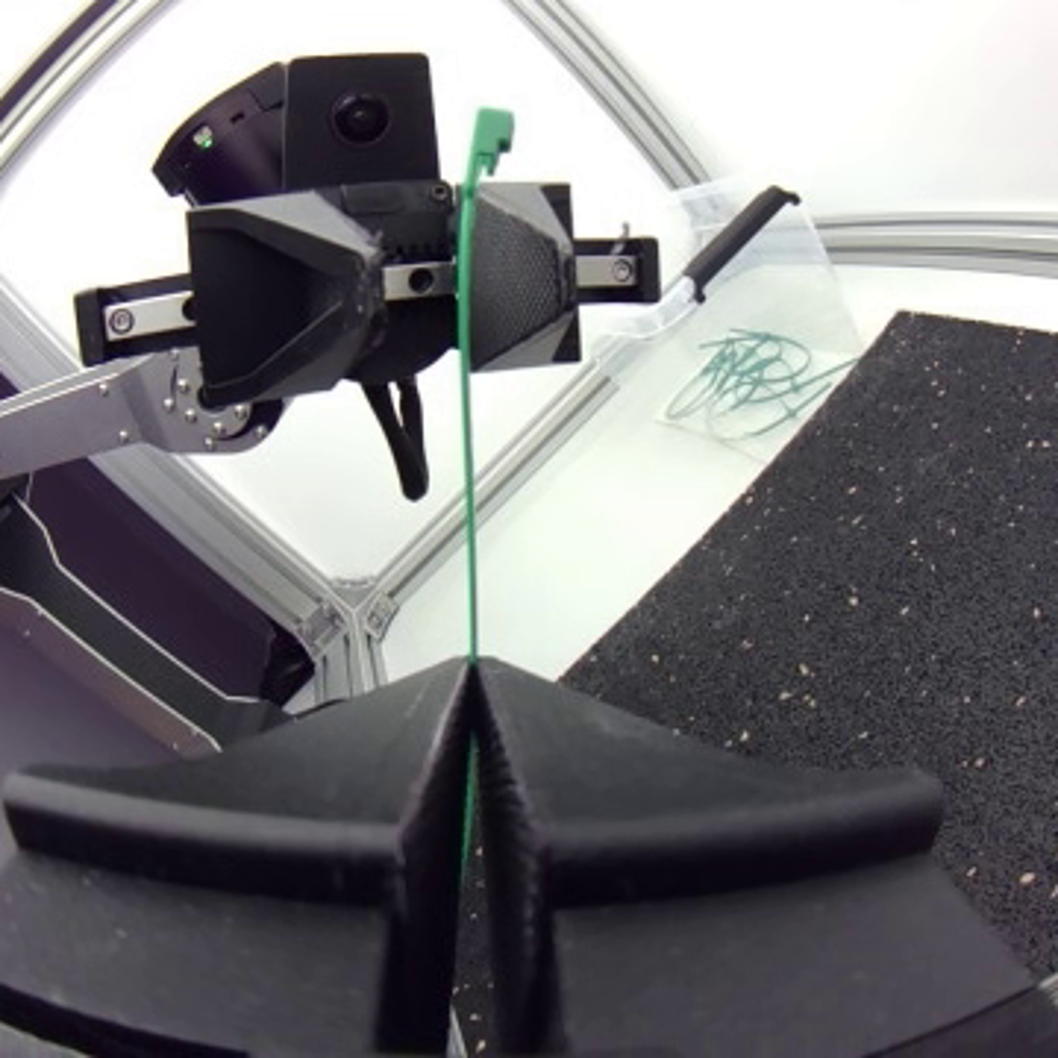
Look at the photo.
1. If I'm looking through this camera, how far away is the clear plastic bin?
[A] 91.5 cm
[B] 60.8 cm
[B] 60.8 cm
